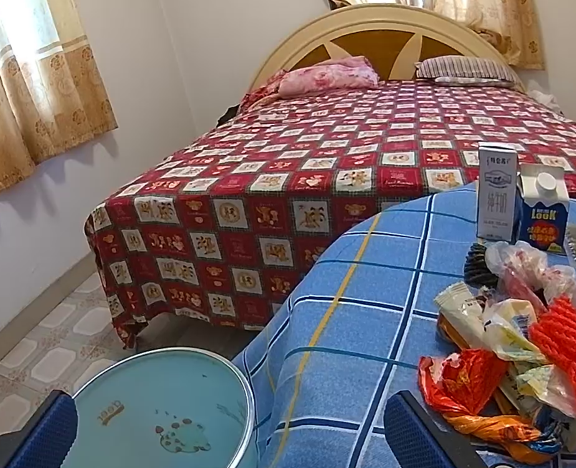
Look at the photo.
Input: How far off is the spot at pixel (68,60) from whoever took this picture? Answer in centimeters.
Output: Roughly 175.7 cm from the viewpoint.
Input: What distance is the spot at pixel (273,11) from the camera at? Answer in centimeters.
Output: I'd estimate 248.8 cm.
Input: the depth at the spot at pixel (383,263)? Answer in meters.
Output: The spot at pixel (383,263) sits about 0.473 m away.
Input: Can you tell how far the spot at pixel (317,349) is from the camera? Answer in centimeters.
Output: 35.4 cm, roughly.
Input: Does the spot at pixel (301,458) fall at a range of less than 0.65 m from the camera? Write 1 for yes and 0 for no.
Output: 1
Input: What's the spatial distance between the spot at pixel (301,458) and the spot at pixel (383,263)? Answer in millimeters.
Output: ~272 mm
